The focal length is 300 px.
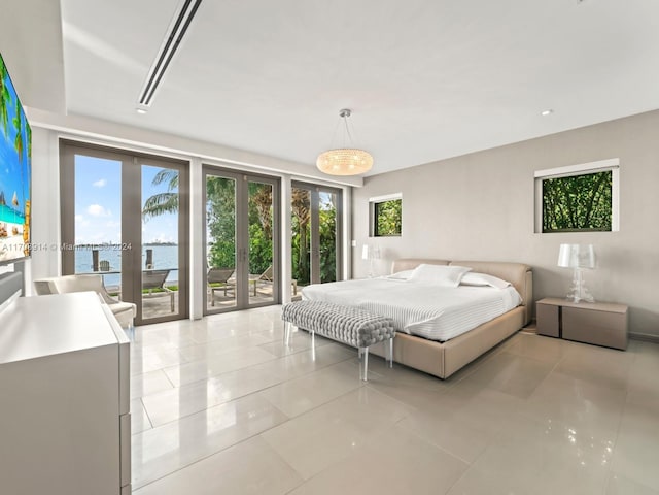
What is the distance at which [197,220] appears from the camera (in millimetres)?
4734

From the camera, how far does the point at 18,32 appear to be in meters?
1.84

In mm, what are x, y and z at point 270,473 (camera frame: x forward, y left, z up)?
(1582, 313, -1196)

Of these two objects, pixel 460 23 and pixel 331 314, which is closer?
pixel 460 23

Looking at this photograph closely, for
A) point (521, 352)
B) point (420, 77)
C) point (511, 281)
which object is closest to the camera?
point (420, 77)

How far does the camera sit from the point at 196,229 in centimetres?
472

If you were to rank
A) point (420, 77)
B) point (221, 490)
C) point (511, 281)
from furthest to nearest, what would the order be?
point (511, 281), point (420, 77), point (221, 490)

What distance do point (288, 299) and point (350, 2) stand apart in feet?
15.8

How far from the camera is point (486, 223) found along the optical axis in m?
4.89

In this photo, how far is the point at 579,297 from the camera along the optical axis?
3824 mm

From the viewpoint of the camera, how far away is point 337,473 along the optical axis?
1.58 m

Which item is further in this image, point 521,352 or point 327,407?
point 521,352

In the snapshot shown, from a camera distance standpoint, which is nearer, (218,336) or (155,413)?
(155,413)

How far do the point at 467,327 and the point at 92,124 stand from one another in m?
4.86

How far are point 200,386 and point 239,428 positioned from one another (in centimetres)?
76

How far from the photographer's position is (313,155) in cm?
518

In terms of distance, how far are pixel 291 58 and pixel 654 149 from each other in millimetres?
4246

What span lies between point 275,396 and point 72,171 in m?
3.91

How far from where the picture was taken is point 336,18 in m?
2.04

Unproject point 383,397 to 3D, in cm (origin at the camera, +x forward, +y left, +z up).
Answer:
(237, -43, -119)

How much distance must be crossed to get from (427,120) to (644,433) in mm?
3376

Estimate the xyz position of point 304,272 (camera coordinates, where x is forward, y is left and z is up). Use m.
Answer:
(6.41, 0.54, -0.54)

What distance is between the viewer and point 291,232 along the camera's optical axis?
5980 mm
